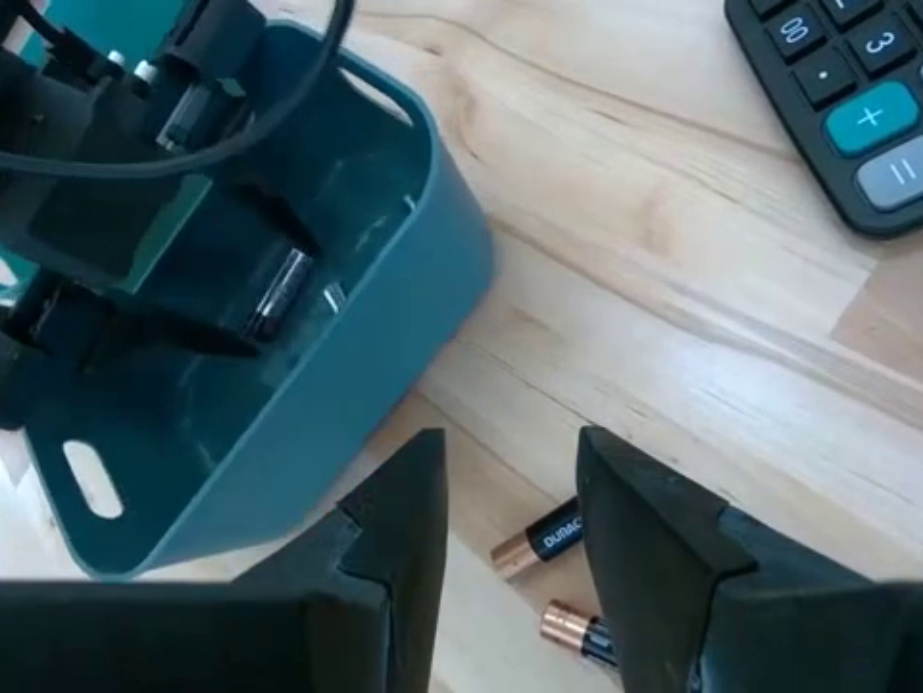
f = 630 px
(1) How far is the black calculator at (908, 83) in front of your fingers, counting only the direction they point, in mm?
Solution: Still 111 mm.
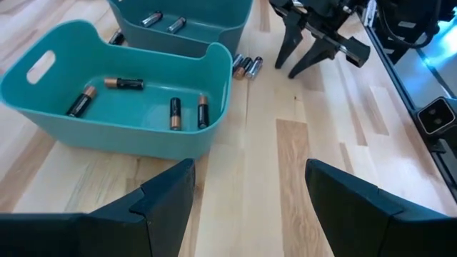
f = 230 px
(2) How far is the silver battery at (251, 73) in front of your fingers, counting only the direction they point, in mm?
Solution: Still 279 mm.
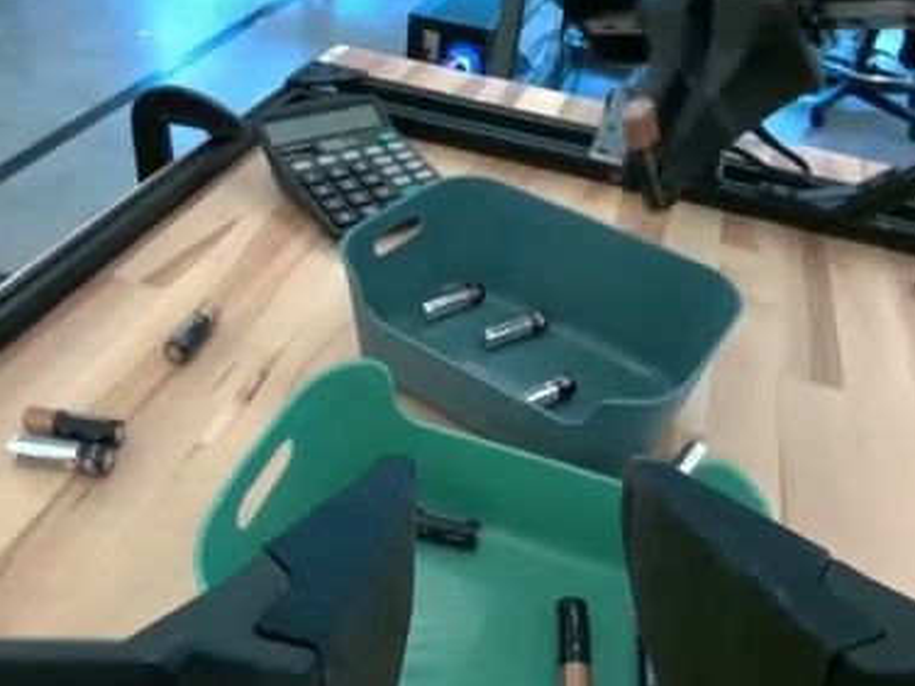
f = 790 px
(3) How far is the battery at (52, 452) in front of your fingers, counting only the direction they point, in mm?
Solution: Still 251 mm.
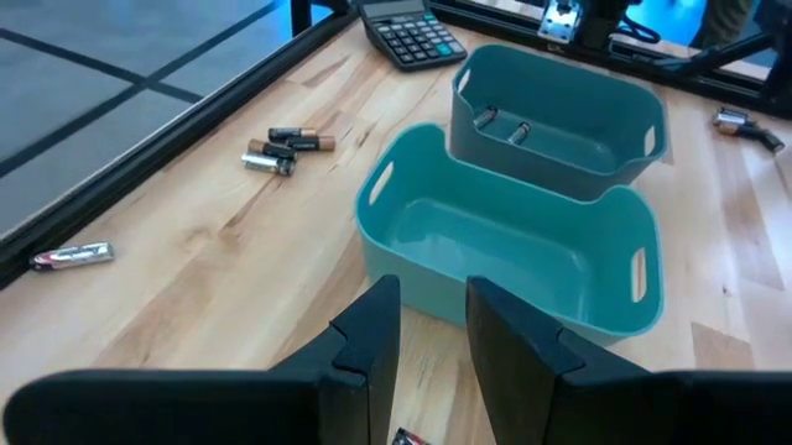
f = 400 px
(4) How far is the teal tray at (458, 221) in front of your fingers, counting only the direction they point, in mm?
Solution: Still 253 mm.
